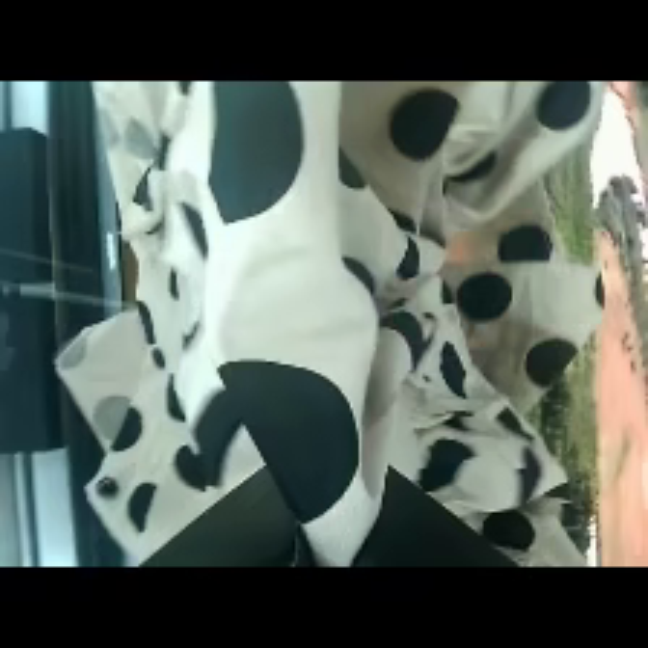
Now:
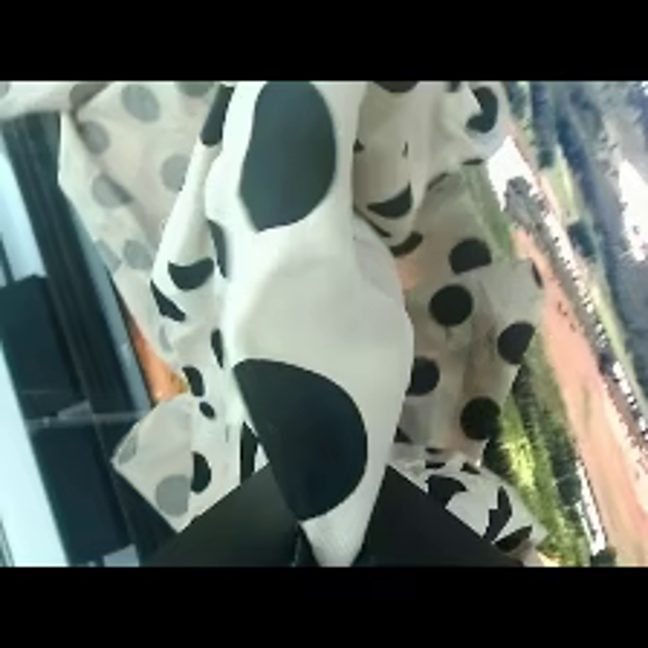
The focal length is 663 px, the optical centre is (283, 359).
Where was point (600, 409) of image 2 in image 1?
[631, 471]
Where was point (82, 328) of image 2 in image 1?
[71, 202]
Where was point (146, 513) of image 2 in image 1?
[81, 428]
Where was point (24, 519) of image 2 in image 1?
out of view
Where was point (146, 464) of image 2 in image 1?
[90, 375]
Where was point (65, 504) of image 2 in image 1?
[0, 391]
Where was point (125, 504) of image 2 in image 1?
[63, 411]
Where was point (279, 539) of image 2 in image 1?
on the gripper
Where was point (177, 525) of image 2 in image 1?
[106, 453]
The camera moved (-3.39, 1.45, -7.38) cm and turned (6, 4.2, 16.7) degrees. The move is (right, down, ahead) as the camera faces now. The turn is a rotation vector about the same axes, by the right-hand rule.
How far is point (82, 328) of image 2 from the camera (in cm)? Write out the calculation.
In image 1: (71, 202)
Lens distortion: small
Corrected for the turn = (71, 202) rotated by (-6, -4.2, -16.7) degrees = (-7, 344)
Parallax in x = -7 - 82 = -89 px
Pixels from centre = -7 - 283 = -290 px
Depth = (focal length · move right - pixels from centre · move ahead) / parallax = (663 · (-3.39) - (-290) · (-7.38)) / (-89) = (-2247.57 - 2140.2) / (-89) = -4387.77 / (-89) = 49.3 cm
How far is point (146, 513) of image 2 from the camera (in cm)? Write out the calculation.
In image 1: (81, 428)
Lens distortion: small
Corrected for the turn = (81, 428) rotated by (-6, -4.2, -16.7) degrees = (63, 566)
Parallax in x = 63 - 146 = -83 px
Pixels from centre = 63 - 283 = -220 px
Depth = (focal length · move right - pixels from centre · move ahead) / parallax = (663 · (-3.39) - (-220) · (-7.38)) / (-83) = (-2247.57 - 1623.6) / (-83) = -3871.17 / (-83) = 46.6 cm
